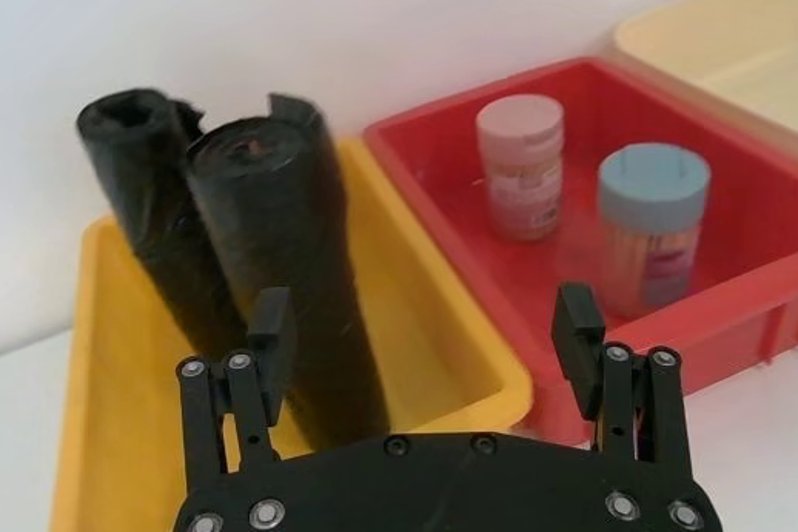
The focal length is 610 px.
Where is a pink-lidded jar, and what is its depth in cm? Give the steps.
Pixel: (519, 128)
Edge pixels: (519, 94), (519, 239)
Size in the image = 239 - 94 = 145 px
Physical size ≈ 8.8 cm
Depth = focal length × physical size / size in the image = 610 × 8.8 / 145 = 37.0 cm
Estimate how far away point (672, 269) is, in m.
0.296
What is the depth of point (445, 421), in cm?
22.3
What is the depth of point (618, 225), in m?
0.290
